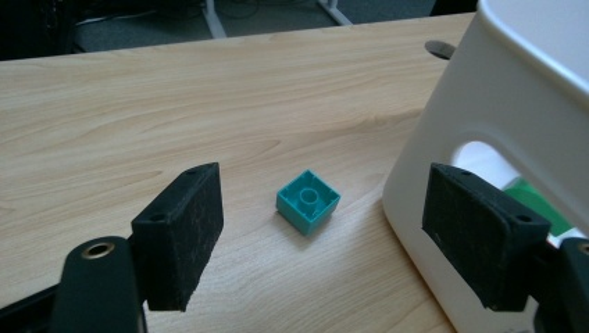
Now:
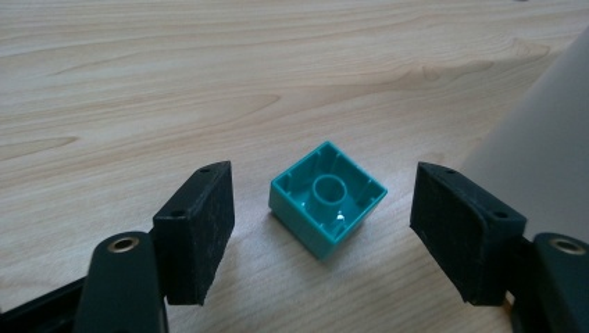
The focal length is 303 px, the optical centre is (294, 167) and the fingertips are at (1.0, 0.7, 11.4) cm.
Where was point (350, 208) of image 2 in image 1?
[321, 206]
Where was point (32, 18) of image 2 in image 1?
[121, 96]
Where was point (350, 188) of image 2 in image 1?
[320, 195]
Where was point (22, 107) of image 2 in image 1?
[128, 154]
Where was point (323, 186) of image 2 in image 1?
[305, 194]
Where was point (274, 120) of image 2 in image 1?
[276, 156]
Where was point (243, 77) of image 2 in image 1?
[256, 128]
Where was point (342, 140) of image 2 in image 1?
[319, 168]
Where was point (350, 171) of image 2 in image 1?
[321, 186]
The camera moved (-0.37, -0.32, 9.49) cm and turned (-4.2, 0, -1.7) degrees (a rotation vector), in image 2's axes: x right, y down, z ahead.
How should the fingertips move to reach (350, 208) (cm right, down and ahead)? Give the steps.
Match in image 1: (321, 206)
Lens distortion: small
With the camera's turn undone = (321, 206) rotated by (4.2, 0, 1.7) degrees = (320, 184)
Shift in x = 320 - 350 = -30 px
Pixels from centre = 320 - 294 = 26 px
Depth = (focal length × move right - pixels from centre × move ahead) / shift = (303 × (-0.37) - 26 × 9.49) / (-30) = (-112.11 - 246.74) / (-30) = -358.85 / (-30) = 12.0 cm
Right of the camera = (x - centre x) × depth / focal length = (350 - 294) × 12.0 / 303 = 2.2 cm
Down from the camera = (y - centre y) × depth / focal length = (208 - 167) × 12.0 / 303 = 1.6 cm
From the fingertips = (right, down, depth) - fingertips = (2.2, 1.6, 12.0) - (1.0, 0.7, 11.4) = (1.2, 0.9, 0.6) cm
Between the fingers? maybe
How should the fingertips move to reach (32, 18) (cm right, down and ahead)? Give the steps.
Match in image 1: (121, 96)
Lens distortion: small
With the camera's turn undone = (121, 96) rotated by (4.2, 0, 1.7) degrees = (120, 67)
Shift in x = 120 - 32 = 88 px
Pixels from centre = 120 - 294 = -174 px
Depth = (focal length × move right - pixels from centre × move ahead) / shift = (303 × (-0.37) - (-174) × 9.49) / 88 = (-112.11 - (-1651.26)) / 88 = 1539.15 / 88 = 17.5 cm
Right of the camera ≈ -15.3 cm
Down from the camera ≈ -8.7 cm
From the fingertips = (right, down, depth) - fingertips = (-15.3, -8.7, 17.5) - (1.0, 0.7, 11.4) = (-16.3, -9.4, 6.1) cm
Between the fingers? no
